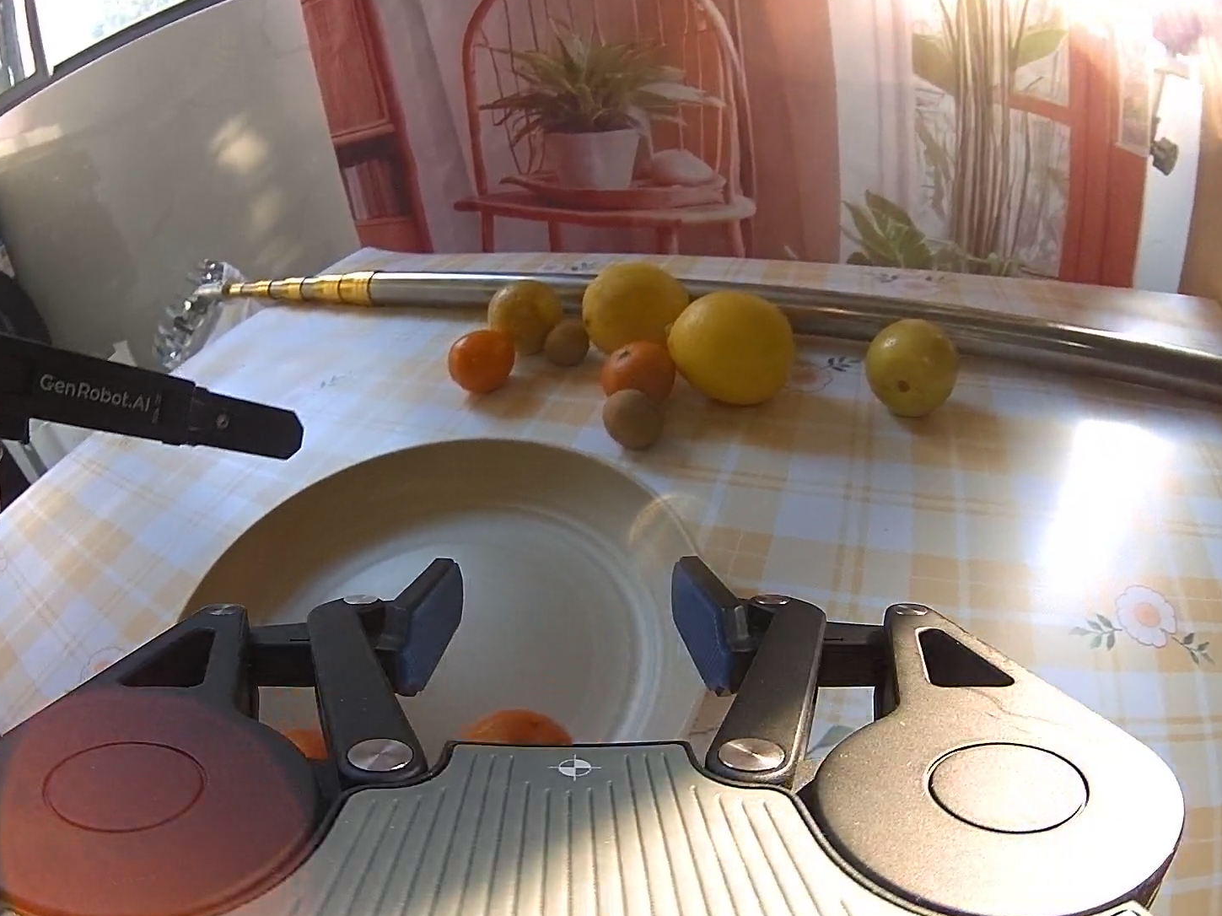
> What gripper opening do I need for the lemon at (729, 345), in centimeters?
6.1 cm.
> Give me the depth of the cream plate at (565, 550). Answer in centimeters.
24.2 cm.
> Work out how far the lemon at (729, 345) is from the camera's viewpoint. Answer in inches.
11.3 in.
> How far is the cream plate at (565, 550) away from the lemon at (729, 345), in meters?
0.123 m.
